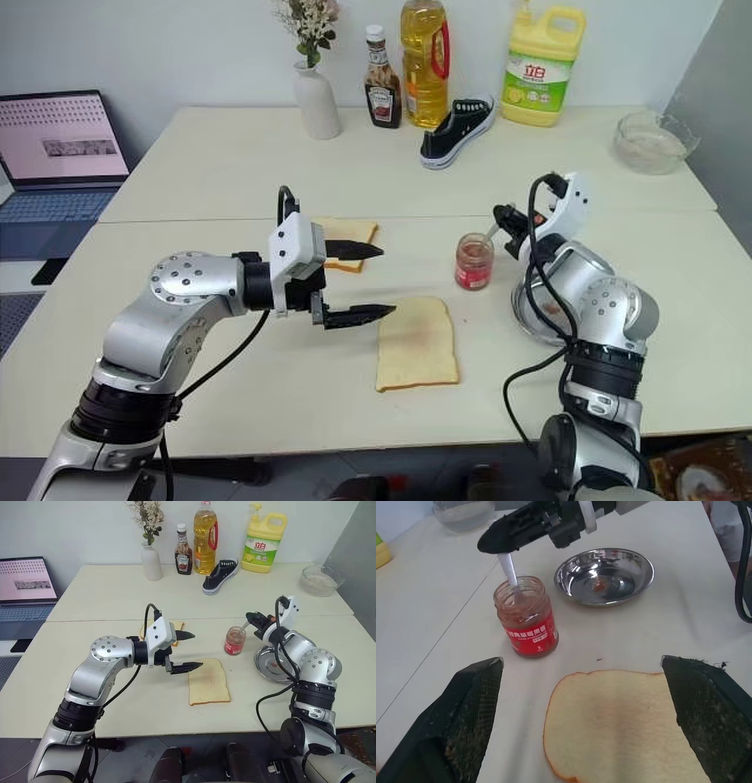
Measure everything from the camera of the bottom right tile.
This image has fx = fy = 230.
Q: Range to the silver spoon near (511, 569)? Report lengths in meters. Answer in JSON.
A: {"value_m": 0.233}
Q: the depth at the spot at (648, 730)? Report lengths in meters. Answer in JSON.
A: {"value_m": 0.199}
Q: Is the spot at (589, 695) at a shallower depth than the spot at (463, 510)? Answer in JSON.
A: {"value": true}
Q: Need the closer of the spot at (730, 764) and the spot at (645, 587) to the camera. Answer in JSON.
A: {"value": "spot at (730, 764)"}
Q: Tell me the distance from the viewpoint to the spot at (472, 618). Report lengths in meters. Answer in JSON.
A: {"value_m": 0.369}
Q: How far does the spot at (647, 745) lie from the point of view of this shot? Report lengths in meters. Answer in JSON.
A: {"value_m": 0.192}
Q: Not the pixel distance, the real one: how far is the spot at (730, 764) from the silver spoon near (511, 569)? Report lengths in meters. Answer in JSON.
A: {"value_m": 0.225}
